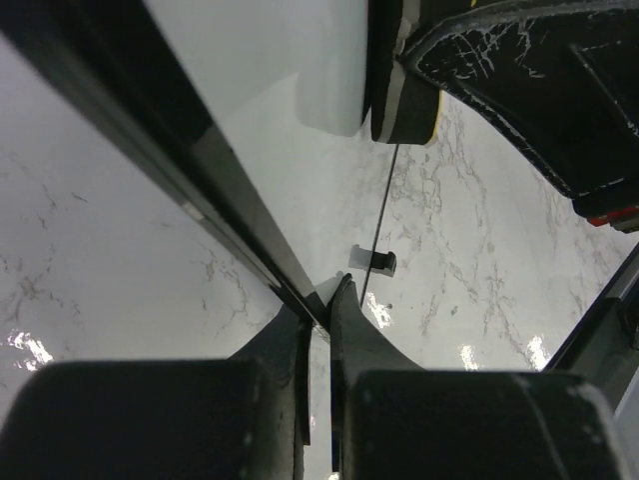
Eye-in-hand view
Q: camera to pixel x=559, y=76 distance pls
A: 100 mm or so.
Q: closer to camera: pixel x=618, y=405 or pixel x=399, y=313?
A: Pixel x=399, y=313 is nearer the lens.
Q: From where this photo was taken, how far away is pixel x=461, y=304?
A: Around 387 mm.
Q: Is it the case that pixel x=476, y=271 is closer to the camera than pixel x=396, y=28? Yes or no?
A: No.
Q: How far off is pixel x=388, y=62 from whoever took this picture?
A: I'd estimate 100 mm.
